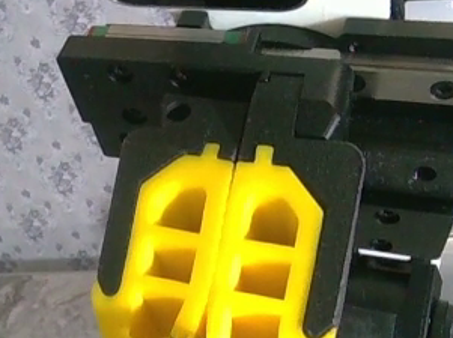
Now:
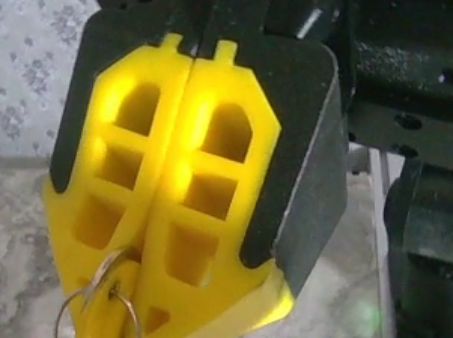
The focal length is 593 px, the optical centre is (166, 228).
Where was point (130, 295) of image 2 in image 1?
moved
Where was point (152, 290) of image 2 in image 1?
moved
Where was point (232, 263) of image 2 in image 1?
moved
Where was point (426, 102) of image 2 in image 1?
moved
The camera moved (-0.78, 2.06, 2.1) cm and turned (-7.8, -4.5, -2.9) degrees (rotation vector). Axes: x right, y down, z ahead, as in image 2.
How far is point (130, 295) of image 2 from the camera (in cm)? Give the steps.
Same point in image 1: it moved, so can't triangulate
Depth ≈ 11.3 cm
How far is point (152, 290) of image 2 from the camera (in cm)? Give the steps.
Same point in image 1: it moved, so can't triangulate
Depth ≈ 11.1 cm
